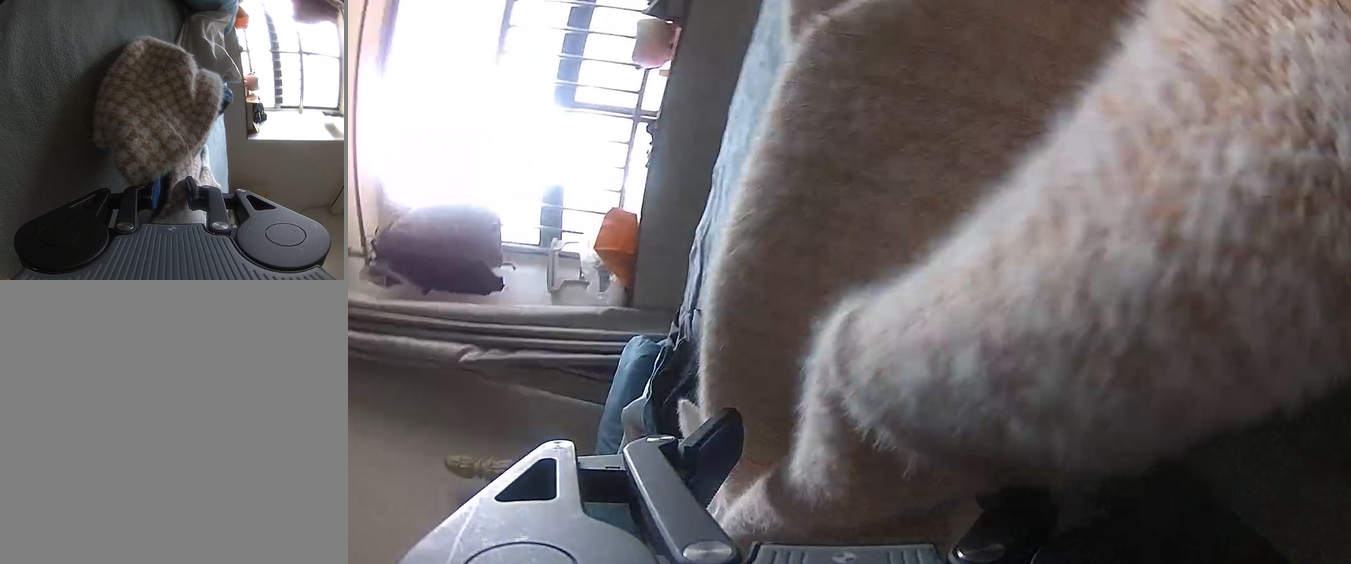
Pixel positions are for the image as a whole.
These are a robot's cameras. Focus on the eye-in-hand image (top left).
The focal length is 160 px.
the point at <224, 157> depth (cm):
85.4
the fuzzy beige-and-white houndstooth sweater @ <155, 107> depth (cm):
13.6
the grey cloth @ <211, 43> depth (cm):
34.0
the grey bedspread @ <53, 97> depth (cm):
9.6
